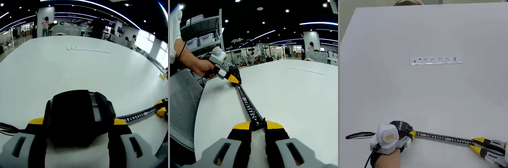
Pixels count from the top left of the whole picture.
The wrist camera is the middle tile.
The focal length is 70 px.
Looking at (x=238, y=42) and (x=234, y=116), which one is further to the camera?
(x=238, y=42)

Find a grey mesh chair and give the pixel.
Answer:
[172,112]

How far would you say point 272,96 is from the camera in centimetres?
20.4

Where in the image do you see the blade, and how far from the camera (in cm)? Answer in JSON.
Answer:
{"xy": [246, 102], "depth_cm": 18.1}

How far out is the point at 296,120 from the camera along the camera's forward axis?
0.11 metres

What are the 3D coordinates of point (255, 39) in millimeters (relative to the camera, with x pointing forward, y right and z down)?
(5429, 78, -3718)

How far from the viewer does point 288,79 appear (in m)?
0.30

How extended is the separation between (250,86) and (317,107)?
250 millimetres

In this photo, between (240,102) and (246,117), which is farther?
(240,102)

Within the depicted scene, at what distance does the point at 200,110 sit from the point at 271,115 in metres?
0.22

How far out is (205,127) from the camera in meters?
0.12

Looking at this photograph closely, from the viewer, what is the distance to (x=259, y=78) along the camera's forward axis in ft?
1.24

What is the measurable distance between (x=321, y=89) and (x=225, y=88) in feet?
1.30

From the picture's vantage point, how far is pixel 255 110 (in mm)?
146

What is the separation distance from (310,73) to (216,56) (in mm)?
483

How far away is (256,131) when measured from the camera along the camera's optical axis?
0.363 ft

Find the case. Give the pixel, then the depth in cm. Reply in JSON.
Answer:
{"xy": [235, 73], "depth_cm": 33.0}

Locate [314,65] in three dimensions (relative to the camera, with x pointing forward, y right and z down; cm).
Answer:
(52.2, 57.0, -19.2)

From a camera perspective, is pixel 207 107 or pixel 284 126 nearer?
pixel 284 126

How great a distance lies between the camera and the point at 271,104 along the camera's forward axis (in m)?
0.17
